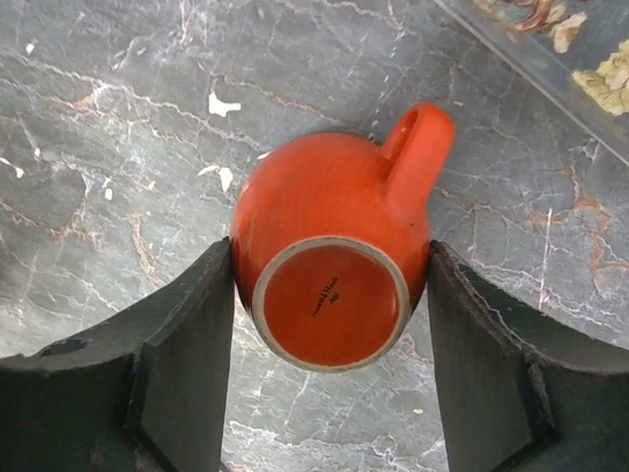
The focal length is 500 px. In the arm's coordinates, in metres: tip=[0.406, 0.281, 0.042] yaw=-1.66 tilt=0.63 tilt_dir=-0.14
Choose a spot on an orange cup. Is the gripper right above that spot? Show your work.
Orange cup: at (330, 234)
Where the gripper would land: (334, 252)
Offset right in the picture ≈ -0.001 m
Offset up in the picture ≈ 0.016 m
Picture right, in the arm's axes = (cos(yaw), sin(yaw)) = (cos(-1.66), sin(-1.66)) = (-0.089, -0.996)
Picture up, in the arm's axes = (-sin(yaw), cos(yaw)) = (0.996, -0.089)
Move = offset right × picture right + offset up × picture up = -0.001 × (-0.089, -0.996) + 0.016 × (0.996, -0.089) = (0.016, 0.000) m
Goal = tip + move = (0.406, 0.281) + (0.016, 0.000) = (0.422, 0.281) m
Distance to move = √(0.016² + 0.000²) = 0.016 m
Lined up (within 0.02 m)? 0.016 < 0.02, so yes
